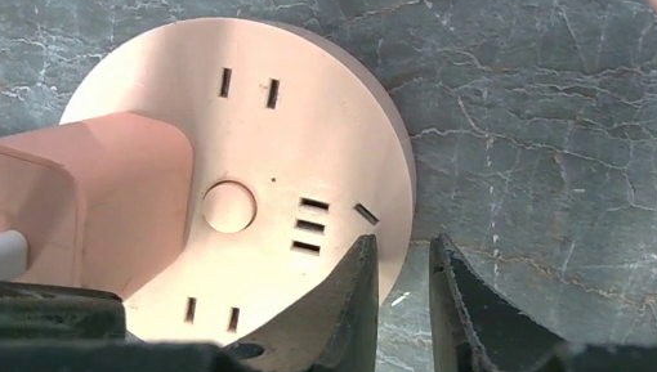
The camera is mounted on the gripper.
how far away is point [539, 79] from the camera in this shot Maybe 15.6 cm.
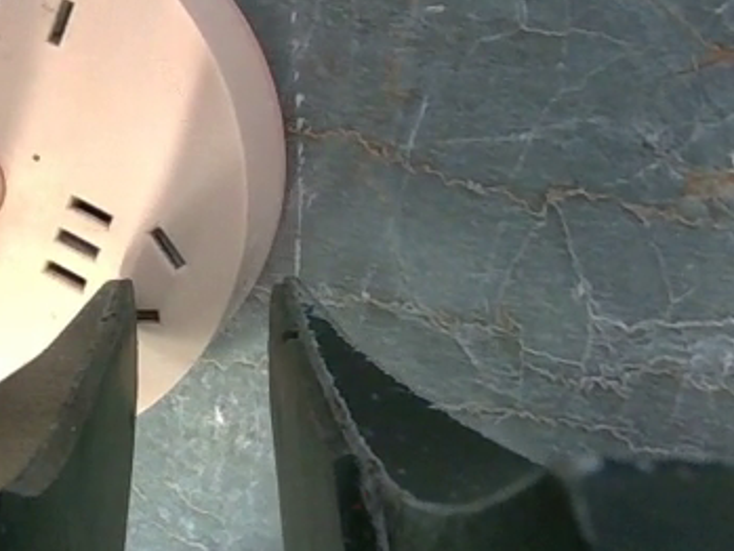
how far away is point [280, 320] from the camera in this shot Maybe 12.4 cm.
